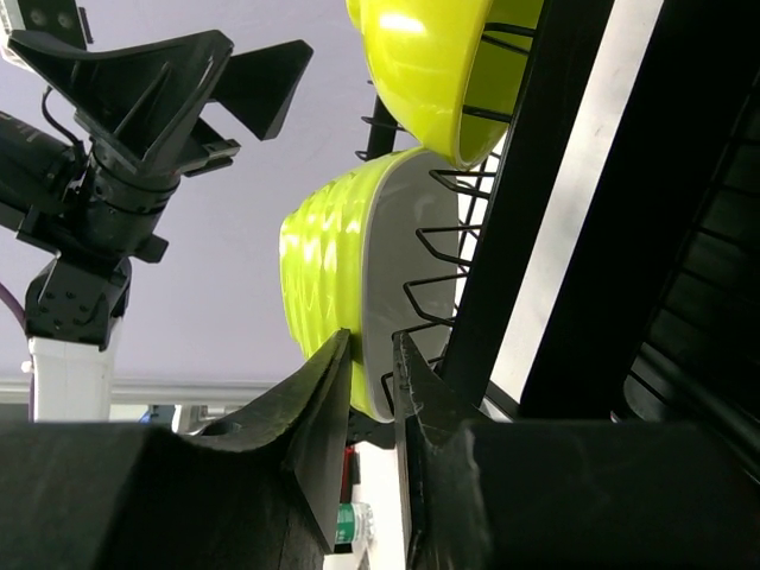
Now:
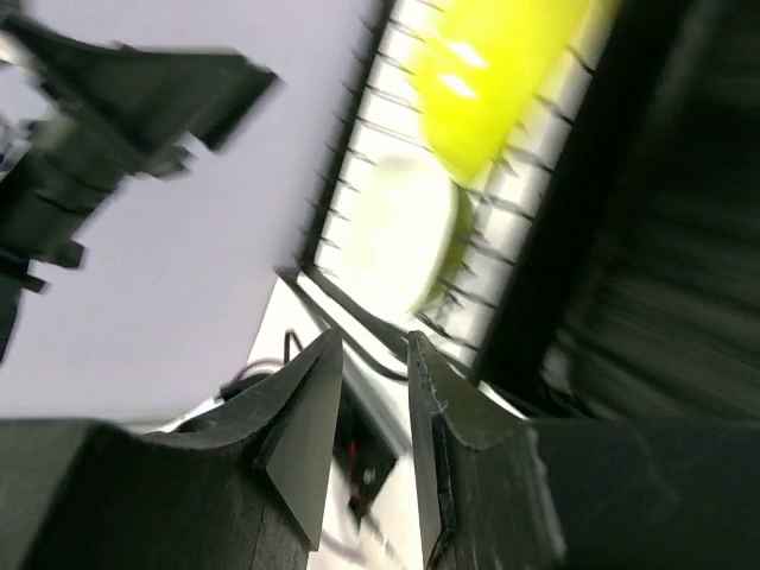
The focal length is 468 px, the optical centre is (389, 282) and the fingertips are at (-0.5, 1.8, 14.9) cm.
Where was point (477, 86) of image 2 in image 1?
[423, 17]
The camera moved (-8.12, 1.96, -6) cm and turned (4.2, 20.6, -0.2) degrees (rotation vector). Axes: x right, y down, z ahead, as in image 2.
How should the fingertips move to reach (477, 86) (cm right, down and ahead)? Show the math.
In image 1: (423, 17)
Lens distortion: small
With the camera's turn undone = (423, 17) rotated by (-4.2, -20.6, 0.2) degrees = (254, 51)
Disparity in x = 254 − 477 = -223 px
Pixels from centre = 254 − 389 = -135 px
Depth = (focal length × move right − pixels from centre × move ahead) ÷ disparity = (468 × (-8.12) − (-135) × (-6)) ÷ (-223) = (-3800.16 − 810) ÷ (-223) = -4610.16 ÷ (-223) = 20.7 cm
Right of the camera = (x − centre x) × depth ÷ focal length = (477 − 389) × 20.7 ÷ 468 = 3.9 cm
Down from the camera = (y − centre y) × depth ÷ focal length = (86 − 282) × 20.7 ÷ 468 = -8.7 cm
Offset = (right, down, depth) − fingertips = (3.9, -8.7, 20.7) − (-0.5, 1.8, 14.9) = (4.4, -10.5, 5.8) cm
Would closing now pinch that exact spot? no
